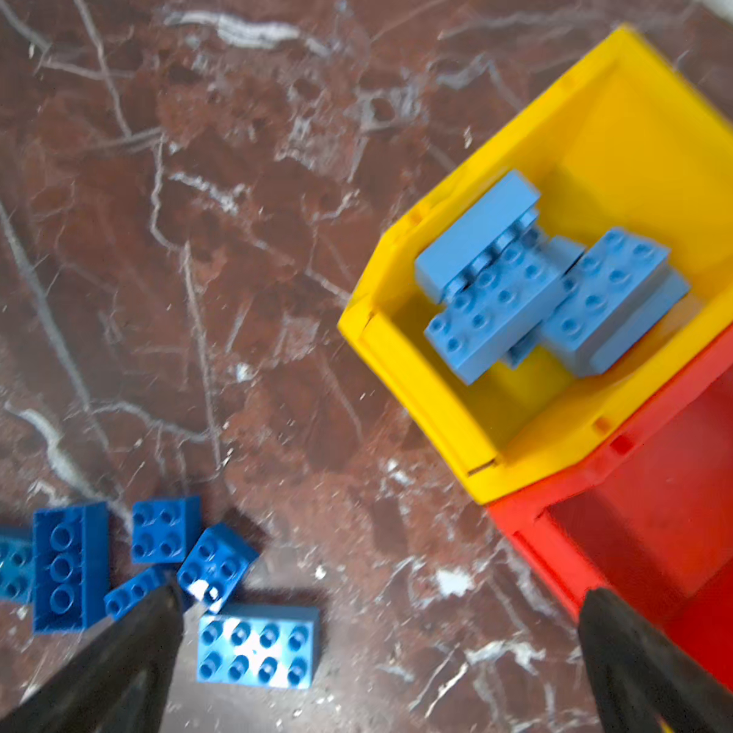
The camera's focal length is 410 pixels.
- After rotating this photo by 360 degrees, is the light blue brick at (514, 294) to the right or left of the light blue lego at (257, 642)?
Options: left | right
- right
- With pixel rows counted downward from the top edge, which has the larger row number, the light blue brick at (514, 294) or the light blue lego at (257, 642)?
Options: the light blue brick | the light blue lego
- the light blue lego
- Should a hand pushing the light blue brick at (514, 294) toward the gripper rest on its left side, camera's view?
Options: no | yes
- no
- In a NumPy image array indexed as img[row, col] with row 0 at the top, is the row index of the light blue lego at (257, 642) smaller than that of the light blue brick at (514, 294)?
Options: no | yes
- no
